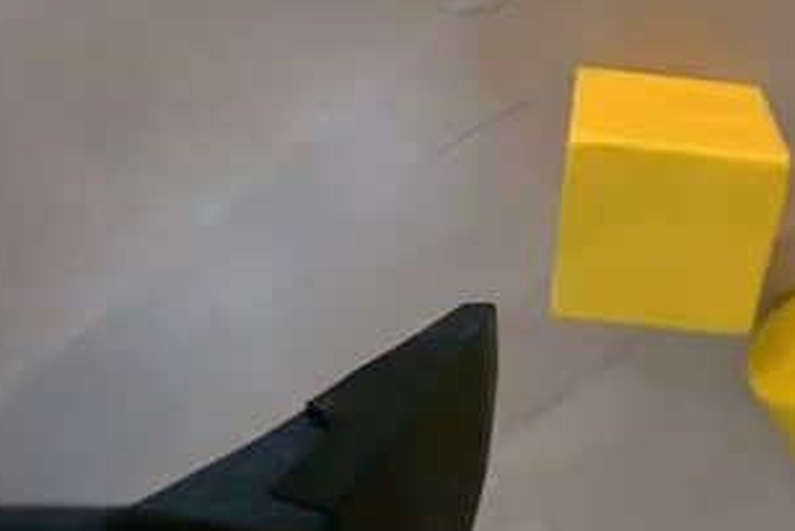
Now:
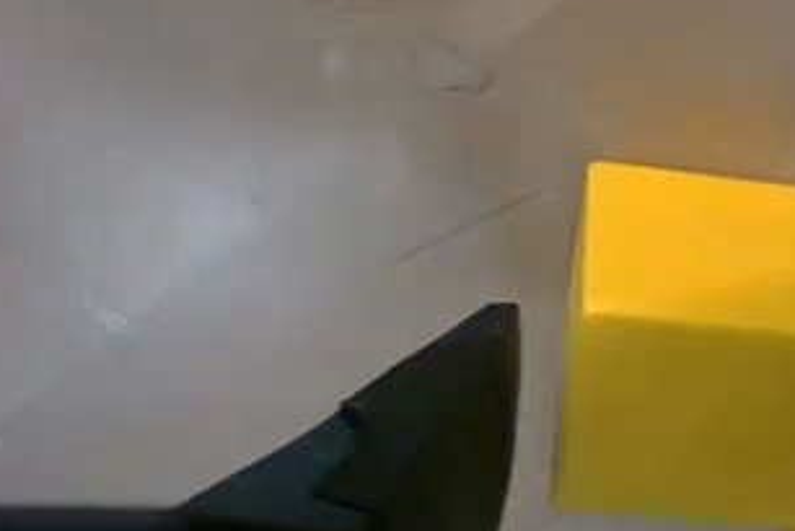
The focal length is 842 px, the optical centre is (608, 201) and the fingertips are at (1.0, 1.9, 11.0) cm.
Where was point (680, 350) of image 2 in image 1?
[643, 166]
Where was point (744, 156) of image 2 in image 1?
[698, 59]
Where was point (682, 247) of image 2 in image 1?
[646, 107]
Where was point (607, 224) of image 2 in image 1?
[591, 94]
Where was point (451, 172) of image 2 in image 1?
[474, 77]
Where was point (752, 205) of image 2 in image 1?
[702, 92]
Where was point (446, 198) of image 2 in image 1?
[470, 98]
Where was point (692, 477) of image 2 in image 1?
[658, 281]
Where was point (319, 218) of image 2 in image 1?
[373, 119]
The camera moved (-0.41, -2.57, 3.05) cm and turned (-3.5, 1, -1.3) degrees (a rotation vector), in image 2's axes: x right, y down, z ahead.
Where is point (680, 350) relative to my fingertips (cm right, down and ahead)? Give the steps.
Match in image 1: (643, 166)
Lens distortion: small
Without the rotation = (643, 166) rotated by (3.5, -1, 1.3) degrees = (630, 115)
Disparity in y = 115 − 350 = -235 px
Pixels from centre = 115 − 201 = -86 px
Depth = (focal length × move down − pixels from centre × move ahead) ÷ disparity = (842 × (-2.57) − (-86) × 3.05) ÷ (-235) = (-2163.94 − (-262.3)) ÷ (-235) = -1901.64 ÷ (-235) = 8.1 cm
Right of the camera = (x − centre x) × depth ÷ focal length = (680 − 608) × 8.1 ÷ 842 = 0.7 cm
Down from the camera = (y − centre y) × depth ÷ focal length = (350 − 201) × 8.1 ÷ 842 = 1.4 cm
From the fingertips = (right, down, depth) − fingertips = (0.7, 1.4, 8.1) − (1.0, 1.9, 11.0) = (-0.3, -0.5, -2.9) cm
Between the fingers? maybe
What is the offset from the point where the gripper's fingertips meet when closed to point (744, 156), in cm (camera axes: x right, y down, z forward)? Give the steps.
Match in image 1: (698, 59)
Lens distortion: small
Without the rotation = (698, 59) rotated by (3.5, -1, 1.3) degrees = (688, 8)
Disparity in y = 8 − 156 = -148 px
Pixels from centre = 8 − 201 = -193 px
Depth = (focal length × move down − pixels from centre × move ahead) ÷ disparity = (842 × (-2.57) − (-193) × 3.05) ÷ (-148) = (-2163.94 − (-588.65)) ÷ (-148) = -1575.29 ÷ (-148) = 10.6 cm
Right of the camera = (x − centre x) × depth ÷ focal length = (744 − 608) × 10.6 ÷ 842 = 1.7 cm
Down from the camera = (y − centre y) × depth ÷ focal length = (156 − 201) × 10.6 ÷ 842 = -0.6 cm
From the fingertips = (right, down, depth) − fingertips = (1.7, -0.6, 10.6) − (1.0, 1.9, 11.0) = (0.7, -2.5, -0.4) cm
Between the fingers? no
